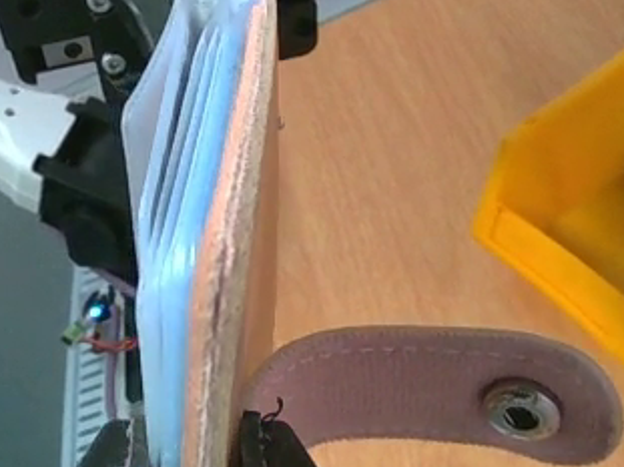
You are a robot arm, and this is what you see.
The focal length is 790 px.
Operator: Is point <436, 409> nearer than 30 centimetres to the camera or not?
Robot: Yes.
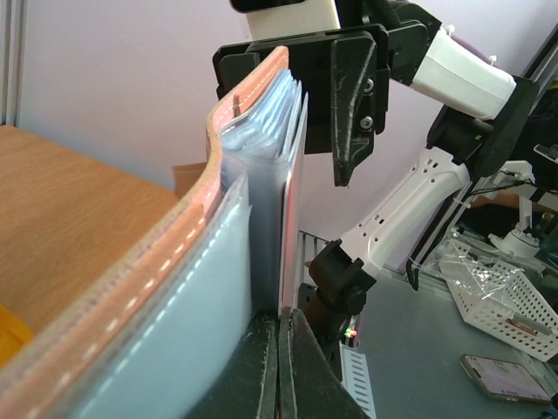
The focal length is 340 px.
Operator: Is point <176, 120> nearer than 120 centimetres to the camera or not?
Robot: Yes.
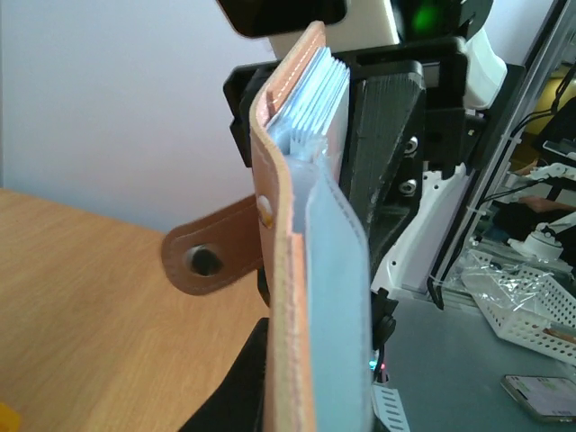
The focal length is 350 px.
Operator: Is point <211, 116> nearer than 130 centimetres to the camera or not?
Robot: Yes.
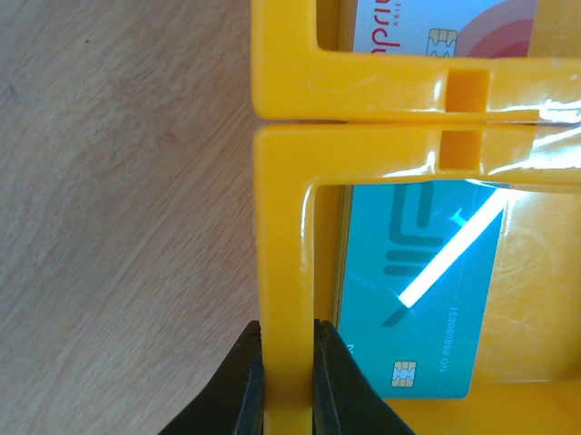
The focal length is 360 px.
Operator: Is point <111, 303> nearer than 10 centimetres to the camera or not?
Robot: No.
